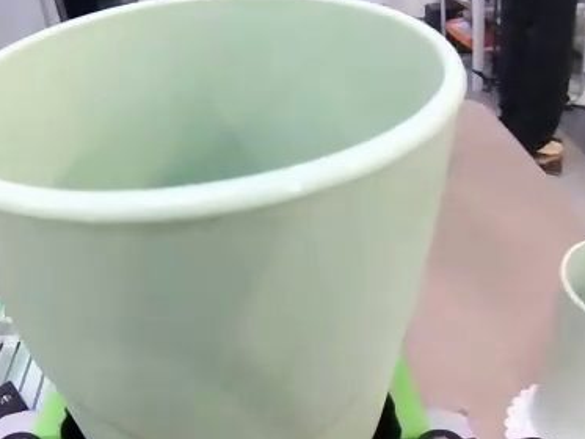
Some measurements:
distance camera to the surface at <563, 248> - 0.607 metres
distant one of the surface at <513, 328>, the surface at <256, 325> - The surface at <513, 328>
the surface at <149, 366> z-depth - 0.066 metres
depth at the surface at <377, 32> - 0.096 metres
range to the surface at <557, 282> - 0.565 metres
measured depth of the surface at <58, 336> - 0.066 metres
